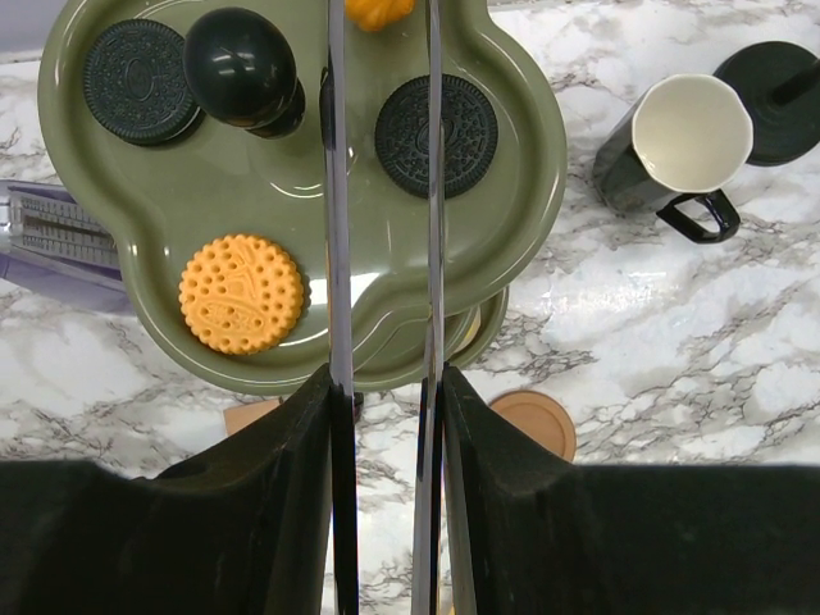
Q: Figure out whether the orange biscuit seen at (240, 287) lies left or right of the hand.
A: left
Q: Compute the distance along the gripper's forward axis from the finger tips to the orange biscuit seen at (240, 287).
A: 5.1 cm
